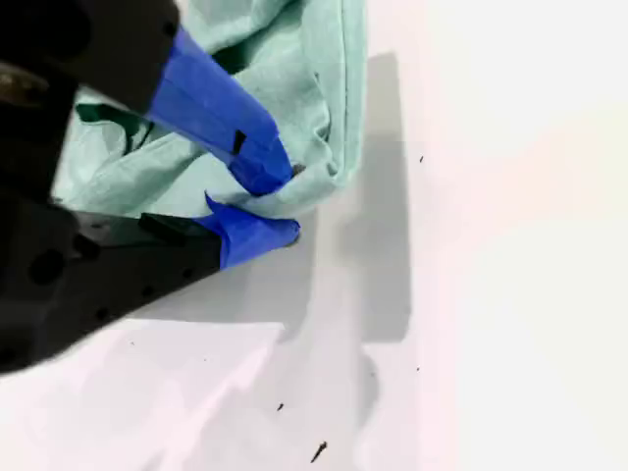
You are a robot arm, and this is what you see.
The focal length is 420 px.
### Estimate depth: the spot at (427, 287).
approx. 15.4 cm

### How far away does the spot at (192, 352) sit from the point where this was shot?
approx. 18.5 cm

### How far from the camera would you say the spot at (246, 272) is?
approx. 18.8 cm

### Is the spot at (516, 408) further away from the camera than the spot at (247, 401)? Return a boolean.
false

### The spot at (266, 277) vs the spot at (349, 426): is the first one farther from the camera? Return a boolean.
true

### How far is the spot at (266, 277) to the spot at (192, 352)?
approx. 4.8 cm

